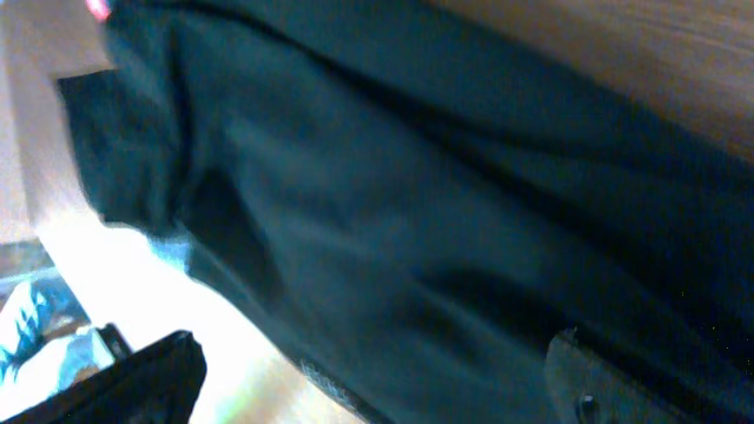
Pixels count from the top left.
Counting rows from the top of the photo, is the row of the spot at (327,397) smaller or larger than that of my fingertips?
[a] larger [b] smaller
a
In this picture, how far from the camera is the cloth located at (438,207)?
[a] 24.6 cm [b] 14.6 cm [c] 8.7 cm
b
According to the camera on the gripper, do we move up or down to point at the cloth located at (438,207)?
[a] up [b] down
a
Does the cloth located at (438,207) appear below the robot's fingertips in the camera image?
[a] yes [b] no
b
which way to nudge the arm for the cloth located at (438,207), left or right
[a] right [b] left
a
